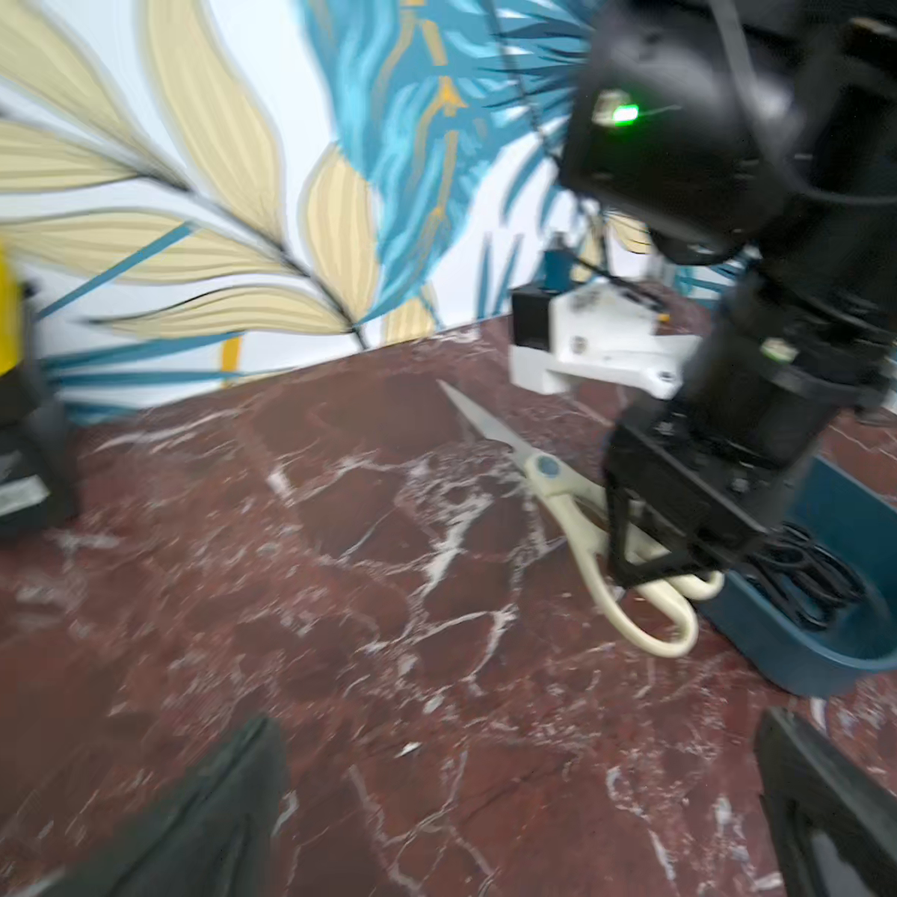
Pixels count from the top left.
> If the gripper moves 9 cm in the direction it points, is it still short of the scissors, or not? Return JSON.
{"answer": true}
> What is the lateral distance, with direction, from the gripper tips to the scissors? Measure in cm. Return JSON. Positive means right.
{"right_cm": 2.7}
